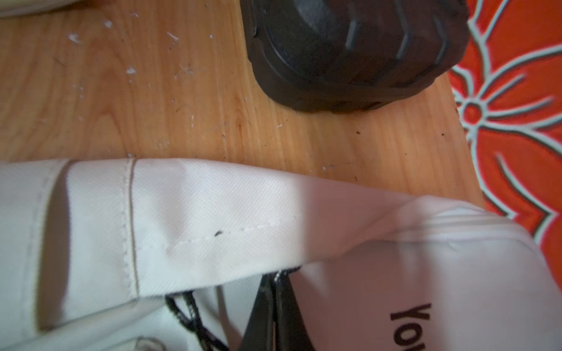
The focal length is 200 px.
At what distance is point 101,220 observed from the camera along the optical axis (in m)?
0.071

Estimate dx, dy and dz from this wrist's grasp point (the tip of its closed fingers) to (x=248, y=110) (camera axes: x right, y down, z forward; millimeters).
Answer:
(-18, -88, 35)

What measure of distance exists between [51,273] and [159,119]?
0.243ft

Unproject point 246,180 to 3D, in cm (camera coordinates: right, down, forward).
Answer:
(-1.3, 0.4, 8.7)

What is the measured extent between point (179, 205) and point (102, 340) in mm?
50

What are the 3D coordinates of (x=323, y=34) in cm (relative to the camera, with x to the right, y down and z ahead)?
(2.0, -5.4, 8.3)

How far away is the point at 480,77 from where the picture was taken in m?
0.234

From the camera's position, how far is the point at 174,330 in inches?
3.15

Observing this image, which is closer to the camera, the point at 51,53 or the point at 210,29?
the point at 51,53

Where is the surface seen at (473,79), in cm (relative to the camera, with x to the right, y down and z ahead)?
(24.3, -10.5, 24.0)

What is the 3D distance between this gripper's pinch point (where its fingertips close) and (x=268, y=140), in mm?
79

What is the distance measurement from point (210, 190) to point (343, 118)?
12.3 cm

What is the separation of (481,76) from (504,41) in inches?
1.33

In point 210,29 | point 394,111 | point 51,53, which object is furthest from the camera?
point 394,111

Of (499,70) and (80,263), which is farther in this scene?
(499,70)

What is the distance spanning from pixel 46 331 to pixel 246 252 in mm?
65

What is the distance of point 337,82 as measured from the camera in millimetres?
106

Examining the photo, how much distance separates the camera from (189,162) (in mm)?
87

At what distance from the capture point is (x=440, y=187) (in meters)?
0.193

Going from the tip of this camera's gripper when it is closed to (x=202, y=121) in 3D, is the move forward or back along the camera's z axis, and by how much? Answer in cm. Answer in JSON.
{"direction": "forward", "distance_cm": 2.2}

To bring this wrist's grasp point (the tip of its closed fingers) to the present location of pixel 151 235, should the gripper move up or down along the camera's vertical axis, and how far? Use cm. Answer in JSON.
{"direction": "up", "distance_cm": 2.8}

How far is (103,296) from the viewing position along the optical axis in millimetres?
68

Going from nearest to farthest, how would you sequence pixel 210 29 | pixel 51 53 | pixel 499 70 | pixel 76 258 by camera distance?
1. pixel 76 258
2. pixel 51 53
3. pixel 210 29
4. pixel 499 70

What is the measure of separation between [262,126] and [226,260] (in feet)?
0.269

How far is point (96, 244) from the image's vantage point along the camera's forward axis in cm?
6.9

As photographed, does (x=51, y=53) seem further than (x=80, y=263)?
Yes

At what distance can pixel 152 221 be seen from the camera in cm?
7.5
